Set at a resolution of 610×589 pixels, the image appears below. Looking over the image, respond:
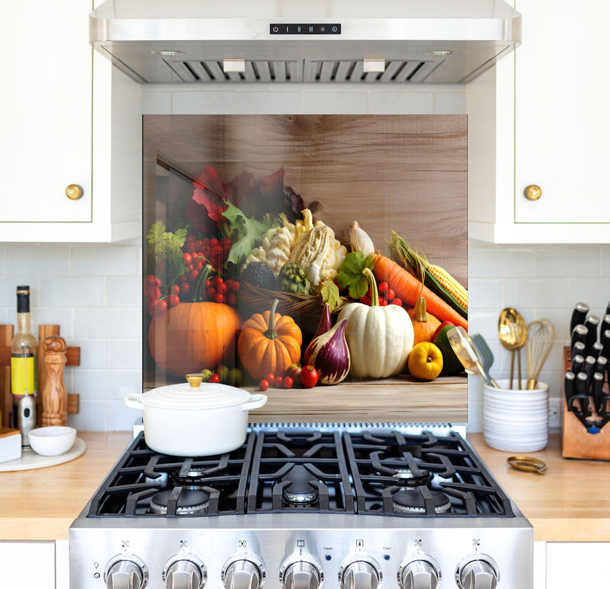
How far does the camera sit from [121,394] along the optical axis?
200 cm

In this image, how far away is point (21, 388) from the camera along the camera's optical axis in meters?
1.83

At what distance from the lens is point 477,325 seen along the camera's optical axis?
2004 millimetres

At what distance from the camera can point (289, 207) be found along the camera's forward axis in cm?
195

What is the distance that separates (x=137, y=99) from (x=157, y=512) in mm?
1152

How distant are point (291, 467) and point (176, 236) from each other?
78 centimetres

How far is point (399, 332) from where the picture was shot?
1.97 m

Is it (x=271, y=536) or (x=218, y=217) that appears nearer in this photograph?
(x=271, y=536)

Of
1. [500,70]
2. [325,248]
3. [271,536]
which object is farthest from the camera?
[325,248]

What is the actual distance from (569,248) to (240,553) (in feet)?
4.30

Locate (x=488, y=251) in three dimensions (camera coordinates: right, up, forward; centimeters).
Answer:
(55, 13, 198)

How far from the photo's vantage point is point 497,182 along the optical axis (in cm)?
158

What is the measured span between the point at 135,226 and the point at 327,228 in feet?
1.82

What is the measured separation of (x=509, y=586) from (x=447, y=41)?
45.2 inches

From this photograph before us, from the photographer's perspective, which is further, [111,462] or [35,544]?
[111,462]

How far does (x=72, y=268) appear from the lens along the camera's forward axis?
1.98m

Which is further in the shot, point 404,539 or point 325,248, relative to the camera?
point 325,248

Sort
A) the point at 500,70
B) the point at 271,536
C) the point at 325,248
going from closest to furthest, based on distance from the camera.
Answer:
1. the point at 271,536
2. the point at 500,70
3. the point at 325,248

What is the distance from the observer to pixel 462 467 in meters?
1.62

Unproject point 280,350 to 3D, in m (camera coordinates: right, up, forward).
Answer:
(-0.07, -0.17, 1.97)

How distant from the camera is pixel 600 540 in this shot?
1361 millimetres

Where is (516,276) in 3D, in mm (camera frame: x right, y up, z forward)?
(639, 55, 1986)

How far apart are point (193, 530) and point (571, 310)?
1.30 meters
